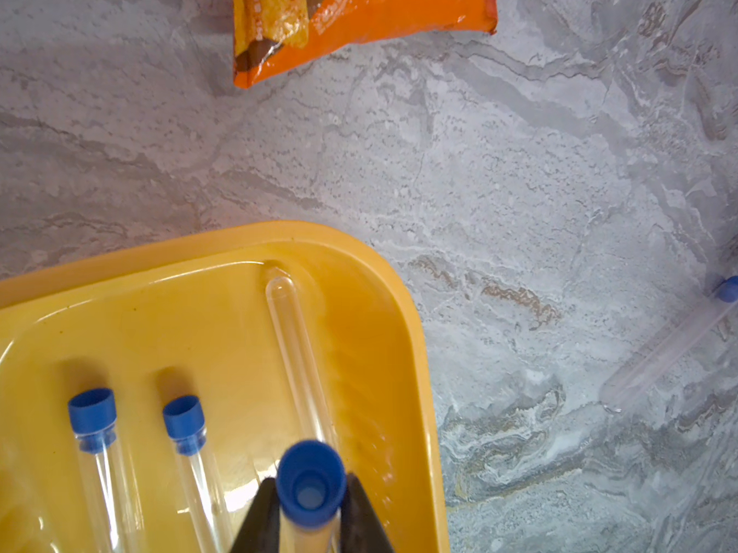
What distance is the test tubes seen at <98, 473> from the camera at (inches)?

Around 5.4 in

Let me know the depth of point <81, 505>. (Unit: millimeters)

Around 135 mm

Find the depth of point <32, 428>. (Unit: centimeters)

Around 12.3 cm

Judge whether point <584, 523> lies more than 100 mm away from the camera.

Yes

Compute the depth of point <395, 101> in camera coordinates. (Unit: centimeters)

Around 18.4 cm

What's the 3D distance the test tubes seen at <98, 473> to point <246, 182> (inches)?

Around 5.2 in

